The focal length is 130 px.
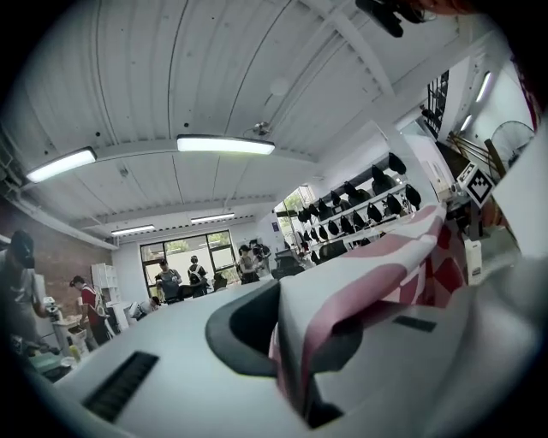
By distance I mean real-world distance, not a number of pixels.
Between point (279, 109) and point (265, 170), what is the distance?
1.37 m

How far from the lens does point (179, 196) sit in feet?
7.90

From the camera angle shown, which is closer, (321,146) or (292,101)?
(292,101)

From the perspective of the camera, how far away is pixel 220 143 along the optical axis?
4.096ft

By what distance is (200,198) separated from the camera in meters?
2.81

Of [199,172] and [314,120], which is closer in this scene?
[314,120]

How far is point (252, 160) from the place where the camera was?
224.8 centimetres

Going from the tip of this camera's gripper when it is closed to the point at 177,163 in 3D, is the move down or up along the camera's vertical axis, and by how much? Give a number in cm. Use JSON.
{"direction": "up", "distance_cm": 88.6}

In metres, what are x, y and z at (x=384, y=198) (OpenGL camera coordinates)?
(1.377, 0.231, -1.353)

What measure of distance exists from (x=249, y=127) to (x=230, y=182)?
53.95 inches

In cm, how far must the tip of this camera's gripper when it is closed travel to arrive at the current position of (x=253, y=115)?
189.7

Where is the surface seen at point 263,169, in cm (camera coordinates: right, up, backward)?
(-28.0, 100.5, -263.7)

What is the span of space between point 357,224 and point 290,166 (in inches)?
74.31

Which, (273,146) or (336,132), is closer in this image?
(273,146)

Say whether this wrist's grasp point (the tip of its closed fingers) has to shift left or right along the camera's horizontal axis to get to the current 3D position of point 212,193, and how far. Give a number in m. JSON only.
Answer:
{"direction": "left", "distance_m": 1.514}

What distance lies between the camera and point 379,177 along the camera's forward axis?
1.32 metres

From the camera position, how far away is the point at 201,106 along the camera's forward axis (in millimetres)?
1039

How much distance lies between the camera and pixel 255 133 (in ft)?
4.29

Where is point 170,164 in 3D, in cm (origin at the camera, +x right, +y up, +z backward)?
(-163.6, 81.4, -159.1)

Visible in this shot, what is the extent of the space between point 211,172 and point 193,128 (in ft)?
3.17

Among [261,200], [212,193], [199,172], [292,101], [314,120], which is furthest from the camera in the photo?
[261,200]

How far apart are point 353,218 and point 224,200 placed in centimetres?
302.1

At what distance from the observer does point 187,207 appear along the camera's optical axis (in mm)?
2803

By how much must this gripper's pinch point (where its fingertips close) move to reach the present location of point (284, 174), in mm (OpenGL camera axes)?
(192, 1107, -2951)

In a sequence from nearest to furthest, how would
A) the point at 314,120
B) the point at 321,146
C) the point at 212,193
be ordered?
the point at 314,120, the point at 321,146, the point at 212,193

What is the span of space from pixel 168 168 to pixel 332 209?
2824mm

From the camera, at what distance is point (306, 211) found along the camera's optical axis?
2.42 metres
